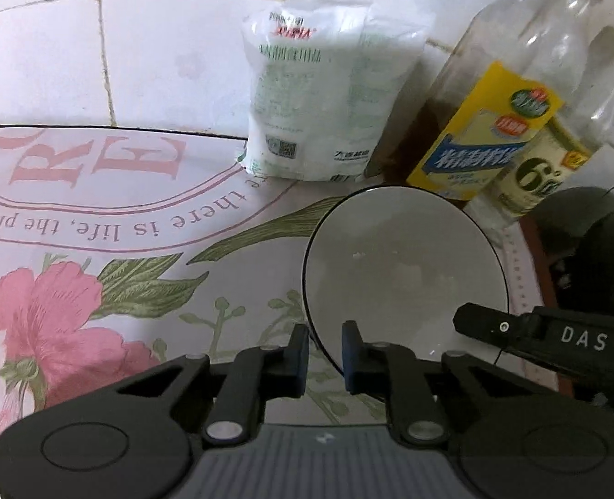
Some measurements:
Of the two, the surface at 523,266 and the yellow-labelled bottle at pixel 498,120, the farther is the surface at 523,266.
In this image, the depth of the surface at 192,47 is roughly 21 cm.
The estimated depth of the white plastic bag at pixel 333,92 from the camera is 21 cm.
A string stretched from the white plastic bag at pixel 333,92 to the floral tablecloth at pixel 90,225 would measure 20 cm.
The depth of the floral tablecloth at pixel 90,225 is 22 cm.
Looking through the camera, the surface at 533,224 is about 34 cm away.
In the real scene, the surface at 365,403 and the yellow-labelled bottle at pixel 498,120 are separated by 21 cm, point to point.
